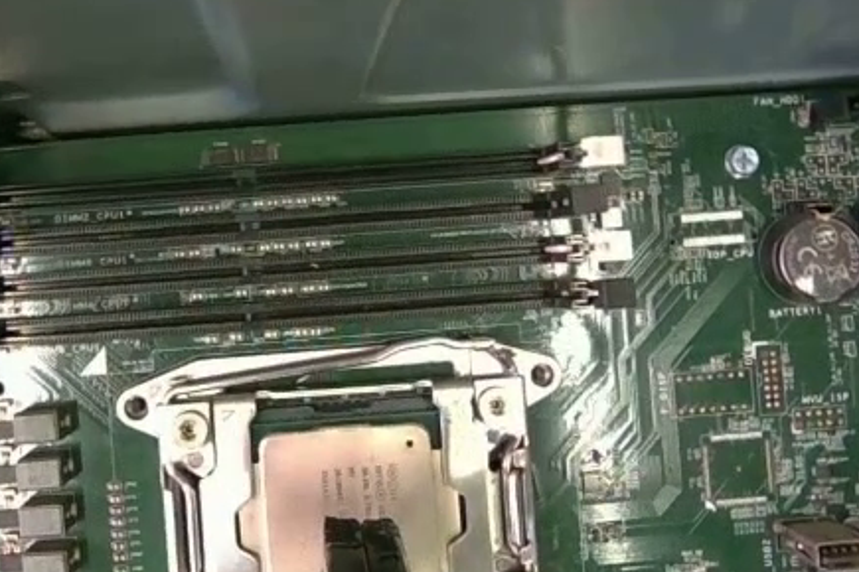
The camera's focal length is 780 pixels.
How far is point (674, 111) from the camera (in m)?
0.18
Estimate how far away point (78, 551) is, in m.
0.18
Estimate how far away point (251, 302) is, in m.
0.18
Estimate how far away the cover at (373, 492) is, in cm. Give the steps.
Actual span ~ 8.3 cm
Endpoints: (163, 507), (531, 482)
Span in pixels = sqrt((531 - 163)**2 + (507 - 482)**2) = 369 px
Depth = focal length * actual span / span in pixels = 780 * 8.3 / 369 = 17.5 cm
